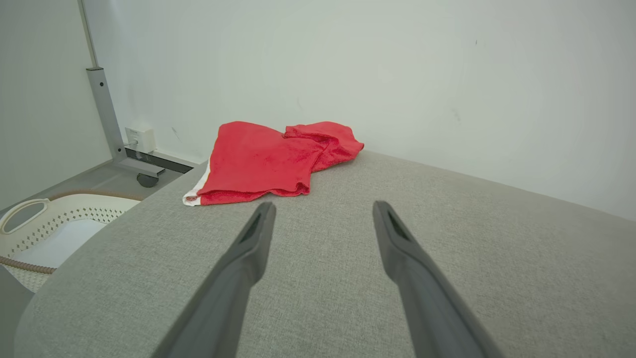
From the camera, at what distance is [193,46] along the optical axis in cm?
73.9

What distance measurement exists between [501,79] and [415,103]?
196 millimetres

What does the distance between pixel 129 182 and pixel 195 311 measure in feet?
3.606

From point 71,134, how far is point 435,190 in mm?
1063

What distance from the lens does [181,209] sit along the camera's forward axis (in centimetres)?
28.4

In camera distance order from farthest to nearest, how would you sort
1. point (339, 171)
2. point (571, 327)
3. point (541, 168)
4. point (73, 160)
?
point (73, 160) → point (541, 168) → point (339, 171) → point (571, 327)

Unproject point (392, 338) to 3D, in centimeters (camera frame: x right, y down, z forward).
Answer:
(5.8, 12.7, 18.4)

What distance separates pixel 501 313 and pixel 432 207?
0.466ft

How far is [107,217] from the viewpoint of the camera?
64.8cm

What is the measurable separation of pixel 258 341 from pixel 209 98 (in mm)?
792

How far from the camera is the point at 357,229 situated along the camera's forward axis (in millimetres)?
275

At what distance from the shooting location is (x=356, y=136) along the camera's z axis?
716 millimetres

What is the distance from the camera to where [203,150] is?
90.5 cm

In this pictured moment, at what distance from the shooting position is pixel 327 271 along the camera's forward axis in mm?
227

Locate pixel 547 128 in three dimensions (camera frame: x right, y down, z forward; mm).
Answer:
(566, -111, 578)

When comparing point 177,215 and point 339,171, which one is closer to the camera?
point 177,215

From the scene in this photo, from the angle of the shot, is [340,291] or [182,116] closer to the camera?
[340,291]

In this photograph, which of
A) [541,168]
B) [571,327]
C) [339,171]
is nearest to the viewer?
[571,327]

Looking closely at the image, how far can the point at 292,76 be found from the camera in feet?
2.280

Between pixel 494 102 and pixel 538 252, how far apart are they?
17.55 inches

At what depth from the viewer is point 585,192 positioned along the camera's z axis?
0.617 meters

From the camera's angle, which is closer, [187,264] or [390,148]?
[187,264]

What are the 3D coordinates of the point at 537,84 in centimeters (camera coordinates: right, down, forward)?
(51.4, -20.6, 54.7)
